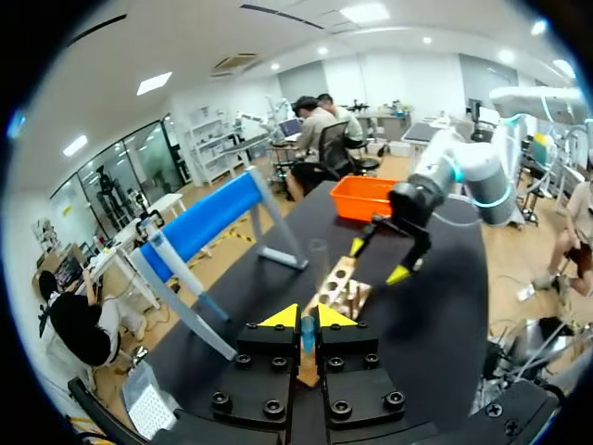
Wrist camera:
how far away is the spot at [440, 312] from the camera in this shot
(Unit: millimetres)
Approx. 315 mm.
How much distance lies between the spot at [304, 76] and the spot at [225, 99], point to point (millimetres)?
Approx. 2325 mm.
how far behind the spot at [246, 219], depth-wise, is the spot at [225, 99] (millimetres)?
Approx. 1474 mm.
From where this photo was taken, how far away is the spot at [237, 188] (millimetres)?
Approx. 362 mm.
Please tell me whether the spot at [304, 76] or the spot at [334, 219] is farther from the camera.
The spot at [304, 76].
